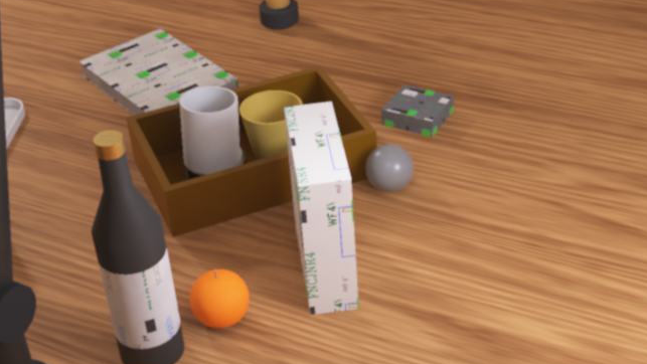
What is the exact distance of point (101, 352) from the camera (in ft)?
4.327

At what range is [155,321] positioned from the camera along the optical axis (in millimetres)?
1245

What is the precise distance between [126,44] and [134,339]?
29.36 inches

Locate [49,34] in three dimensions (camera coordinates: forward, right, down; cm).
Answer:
(197.3, -48.3, -26.0)

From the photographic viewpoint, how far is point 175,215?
1.470 m

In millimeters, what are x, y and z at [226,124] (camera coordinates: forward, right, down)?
(1491, -129, -77)

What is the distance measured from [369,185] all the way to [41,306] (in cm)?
46.9

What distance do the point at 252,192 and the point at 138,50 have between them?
18.51 inches

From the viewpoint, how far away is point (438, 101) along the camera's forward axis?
5.464 ft

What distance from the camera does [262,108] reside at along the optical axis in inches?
63.82

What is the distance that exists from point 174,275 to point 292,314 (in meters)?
0.173

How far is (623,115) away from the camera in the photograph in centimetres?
165.5

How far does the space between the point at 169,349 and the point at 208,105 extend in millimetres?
402

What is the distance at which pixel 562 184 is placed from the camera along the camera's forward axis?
1528 millimetres

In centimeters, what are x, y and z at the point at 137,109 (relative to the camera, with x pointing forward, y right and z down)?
(172.0, -28.6, -11.2)

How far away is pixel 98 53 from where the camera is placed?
185.0cm

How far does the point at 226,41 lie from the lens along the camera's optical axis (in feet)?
6.271

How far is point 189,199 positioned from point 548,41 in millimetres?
708
